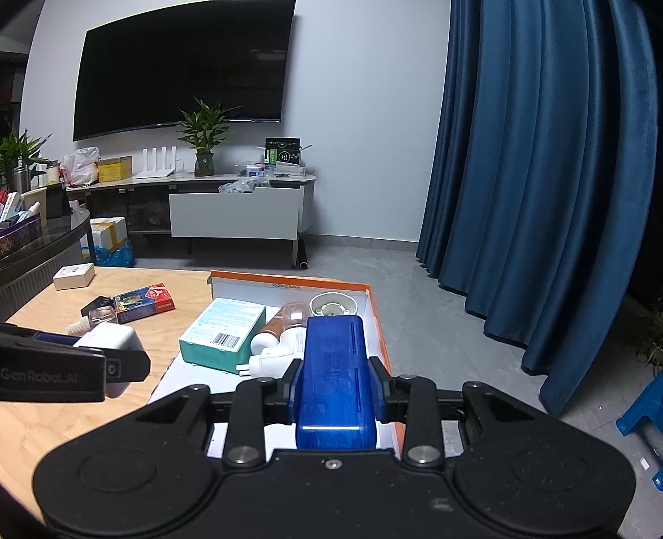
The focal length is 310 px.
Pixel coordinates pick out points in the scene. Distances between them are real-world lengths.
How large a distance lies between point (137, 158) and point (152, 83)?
0.46 m

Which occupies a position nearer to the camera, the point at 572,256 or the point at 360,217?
the point at 572,256

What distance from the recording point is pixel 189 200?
1.19 metres

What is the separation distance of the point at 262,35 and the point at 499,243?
1565 mm

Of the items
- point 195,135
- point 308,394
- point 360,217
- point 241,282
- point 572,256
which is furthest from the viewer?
point 360,217

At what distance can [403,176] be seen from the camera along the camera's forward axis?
165.8 centimetres

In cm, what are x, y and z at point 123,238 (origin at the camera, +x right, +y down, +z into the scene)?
(-103.4, -26.4, 123.0)

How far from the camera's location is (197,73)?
1.21 metres

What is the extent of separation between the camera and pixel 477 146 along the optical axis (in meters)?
1.15

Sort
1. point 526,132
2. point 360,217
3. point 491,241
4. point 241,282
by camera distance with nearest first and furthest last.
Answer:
1. point 241,282
2. point 526,132
3. point 491,241
4. point 360,217

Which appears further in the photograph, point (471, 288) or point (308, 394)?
point (471, 288)

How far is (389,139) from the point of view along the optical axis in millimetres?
1553

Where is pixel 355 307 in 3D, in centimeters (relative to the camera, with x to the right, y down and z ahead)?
(2.3, 1.6, 34.3)

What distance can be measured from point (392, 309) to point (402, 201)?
2.577 feet

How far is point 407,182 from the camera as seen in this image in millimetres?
1678

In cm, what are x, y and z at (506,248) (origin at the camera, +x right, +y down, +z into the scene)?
(68.6, -17.6, 108.2)

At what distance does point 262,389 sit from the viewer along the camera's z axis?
0.09 metres

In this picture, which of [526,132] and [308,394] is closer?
[308,394]

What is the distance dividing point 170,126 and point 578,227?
74.51 inches

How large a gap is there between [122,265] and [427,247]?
160.4cm

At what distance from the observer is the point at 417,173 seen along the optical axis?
5.411 feet

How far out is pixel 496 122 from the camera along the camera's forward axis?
105.2 centimetres

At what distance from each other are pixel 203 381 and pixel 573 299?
3.305ft
